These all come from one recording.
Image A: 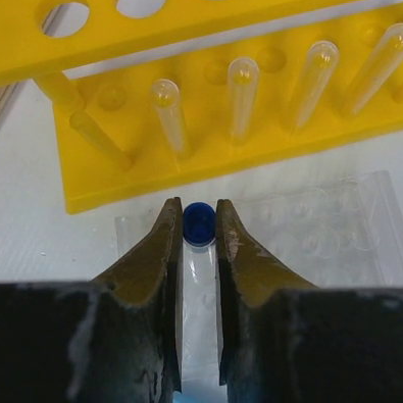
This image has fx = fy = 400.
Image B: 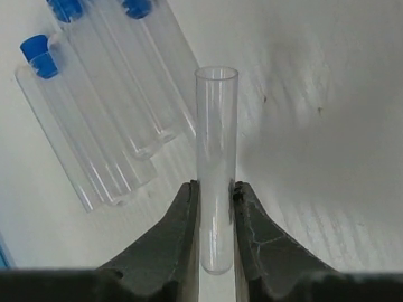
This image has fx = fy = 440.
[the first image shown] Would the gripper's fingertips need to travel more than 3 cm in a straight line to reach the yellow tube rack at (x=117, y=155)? Yes.
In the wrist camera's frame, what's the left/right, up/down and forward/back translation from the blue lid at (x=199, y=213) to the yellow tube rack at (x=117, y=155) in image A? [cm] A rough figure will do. 4 to the left, 2 up and 6 forward
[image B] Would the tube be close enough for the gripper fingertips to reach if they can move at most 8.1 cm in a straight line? Yes.
